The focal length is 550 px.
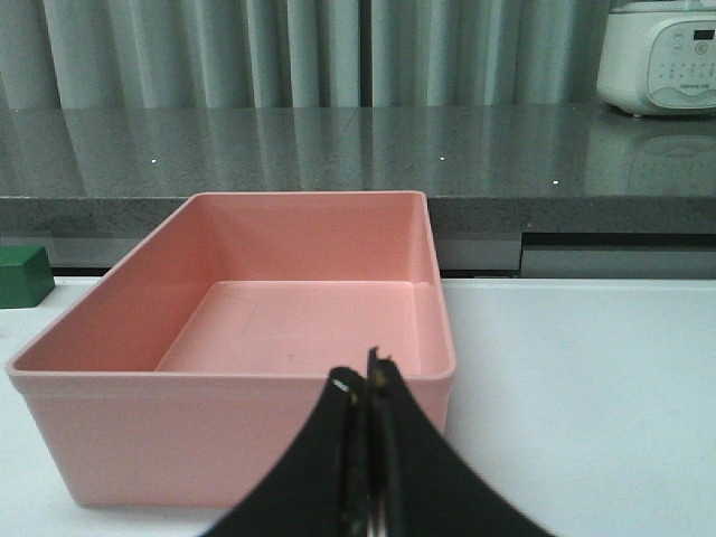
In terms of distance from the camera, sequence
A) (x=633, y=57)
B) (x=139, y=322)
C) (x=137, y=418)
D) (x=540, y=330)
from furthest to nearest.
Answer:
(x=633, y=57), (x=540, y=330), (x=139, y=322), (x=137, y=418)

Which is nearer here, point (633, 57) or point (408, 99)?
point (633, 57)

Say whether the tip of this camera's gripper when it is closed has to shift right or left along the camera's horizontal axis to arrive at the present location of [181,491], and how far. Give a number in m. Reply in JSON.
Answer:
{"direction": "left", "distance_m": 0.103}

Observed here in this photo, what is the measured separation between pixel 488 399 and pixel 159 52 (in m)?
1.056

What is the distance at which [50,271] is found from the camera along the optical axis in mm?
601

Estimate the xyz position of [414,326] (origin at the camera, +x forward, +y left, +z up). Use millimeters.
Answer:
(509, -55, -65)

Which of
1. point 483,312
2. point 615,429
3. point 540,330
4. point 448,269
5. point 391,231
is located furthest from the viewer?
point 448,269

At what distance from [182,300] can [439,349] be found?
0.931ft

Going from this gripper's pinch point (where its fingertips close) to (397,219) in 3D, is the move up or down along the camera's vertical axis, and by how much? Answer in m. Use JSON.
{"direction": "up", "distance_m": 0.069}

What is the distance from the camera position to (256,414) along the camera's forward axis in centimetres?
29.1

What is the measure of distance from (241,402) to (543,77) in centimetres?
105.9

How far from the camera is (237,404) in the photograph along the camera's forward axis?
0.948 feet

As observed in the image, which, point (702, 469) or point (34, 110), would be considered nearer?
point (702, 469)

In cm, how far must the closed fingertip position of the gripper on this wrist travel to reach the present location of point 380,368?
1.1

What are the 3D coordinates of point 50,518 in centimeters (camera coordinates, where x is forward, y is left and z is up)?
(32.6, 17.8, -15.5)

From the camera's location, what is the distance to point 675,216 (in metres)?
0.553

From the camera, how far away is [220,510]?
32.6 cm

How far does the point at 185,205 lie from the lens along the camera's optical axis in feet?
1.763

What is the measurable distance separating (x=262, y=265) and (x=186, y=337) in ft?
0.406

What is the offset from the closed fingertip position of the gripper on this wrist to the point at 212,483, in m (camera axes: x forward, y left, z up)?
(0.201, 0.085, -0.099)

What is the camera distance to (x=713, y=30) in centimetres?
82.9

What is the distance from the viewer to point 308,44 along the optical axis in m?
1.139

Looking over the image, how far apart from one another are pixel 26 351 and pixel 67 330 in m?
0.038

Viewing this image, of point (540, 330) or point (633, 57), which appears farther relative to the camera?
point (633, 57)

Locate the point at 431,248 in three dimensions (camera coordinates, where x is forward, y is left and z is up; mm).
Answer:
(426, -59, 5)

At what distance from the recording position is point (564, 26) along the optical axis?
1.073 metres

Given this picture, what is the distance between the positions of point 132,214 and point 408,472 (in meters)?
0.584
